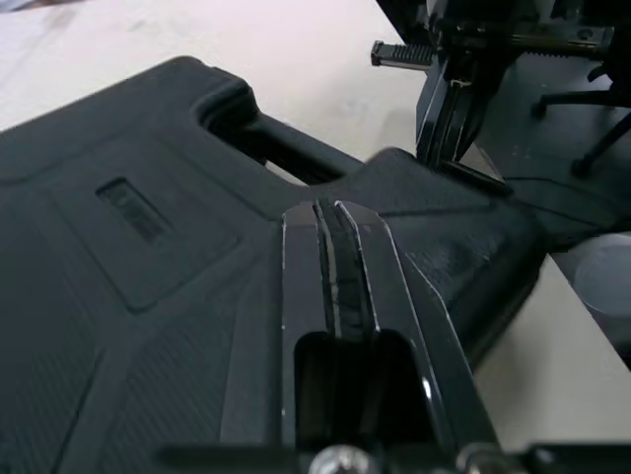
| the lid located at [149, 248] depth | 139 millimetres |
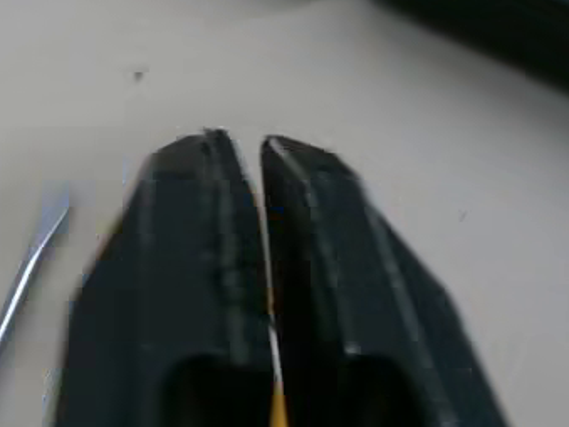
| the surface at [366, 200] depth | 74 millimetres |
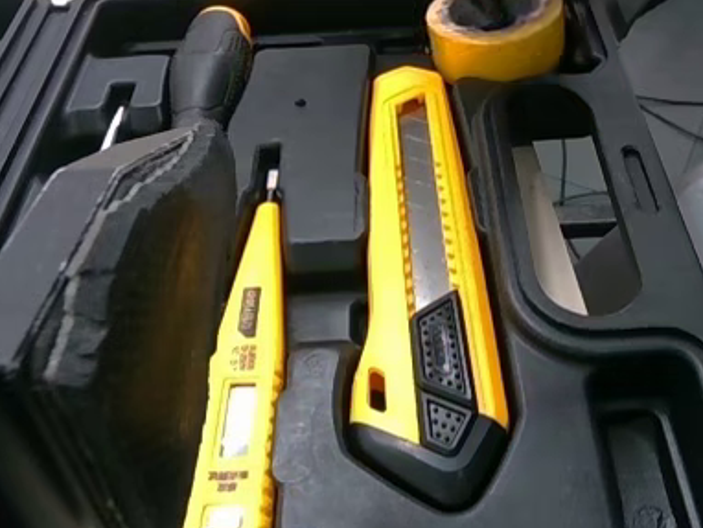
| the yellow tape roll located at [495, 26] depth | 253 millimetres |
